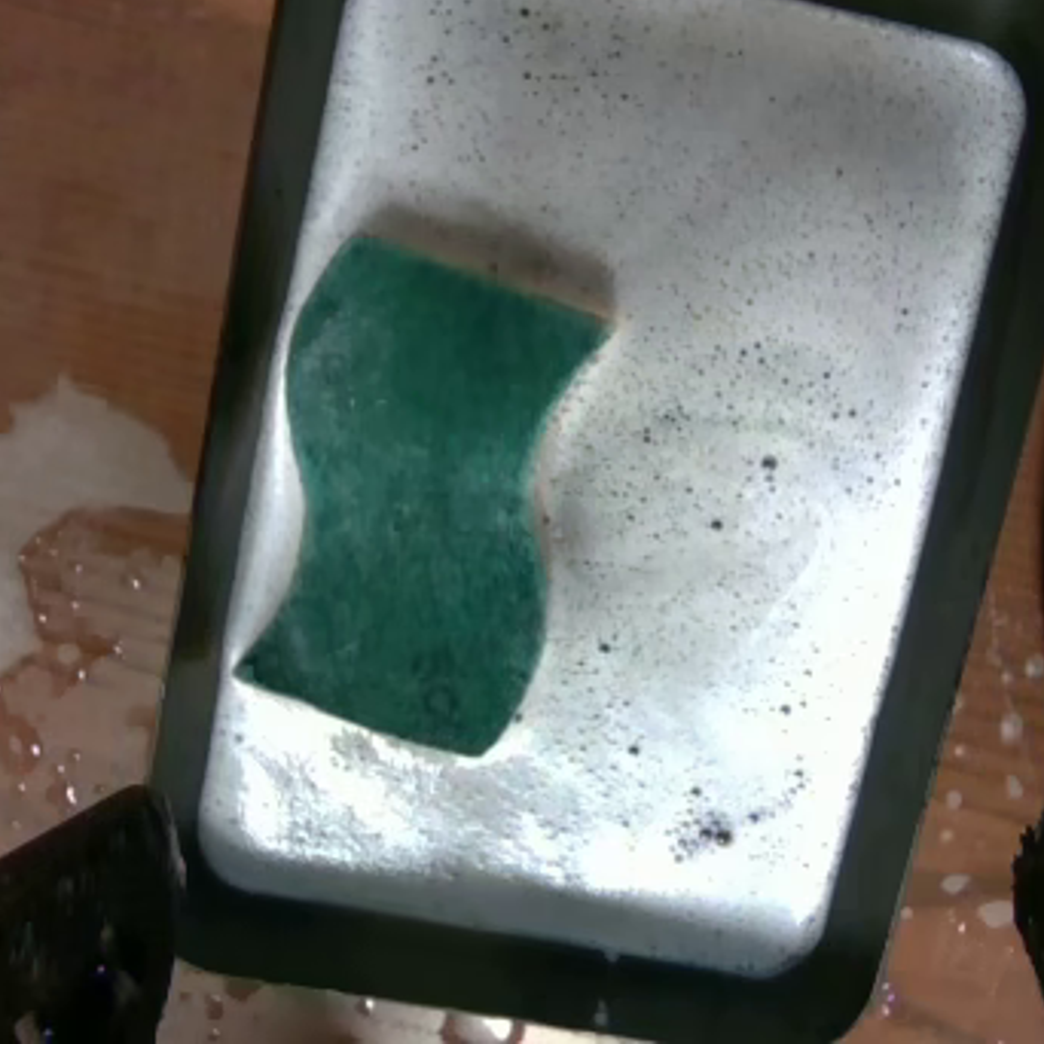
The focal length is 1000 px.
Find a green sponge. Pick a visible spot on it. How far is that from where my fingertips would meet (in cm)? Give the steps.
Where the fingertips would meet: at (594, 847), depth ≈ 9.5 cm
Green sponge: at (435, 355), depth ≈ 23.3 cm
Ahead = object depth - fingertip depth = 23.3 - 9.5 = 13.8 cm
Right of the fingertips ≈ -3.9 cm
Down from the fingertips ≈ -6.7 cm
Straight-line distance = sqrt(ahead^2 + right^2 + down^2) = sqrt(13.8^2 + (-3.9)^2 + (-6.7)^2) = 15.8 cm
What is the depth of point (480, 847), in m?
0.270
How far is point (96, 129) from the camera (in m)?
0.251
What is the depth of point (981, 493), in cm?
25.9
